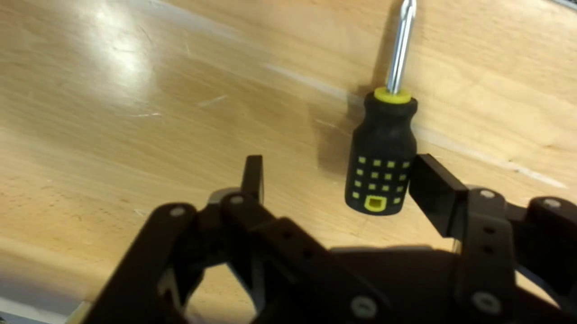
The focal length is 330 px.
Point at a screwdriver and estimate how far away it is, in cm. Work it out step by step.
Location: (383, 145)
Endpoints: (364, 103), (416, 110)
Size in pixels = √((416 − 364)² + (110 − 103)²) = 52 px
True size ≈ 2.2 cm
Distance = focal length × true size / size in pixels = 330 × 2.2 / 52 = 14.0 cm
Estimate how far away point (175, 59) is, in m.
0.155
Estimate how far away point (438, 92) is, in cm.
14.9
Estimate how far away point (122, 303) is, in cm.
7.2
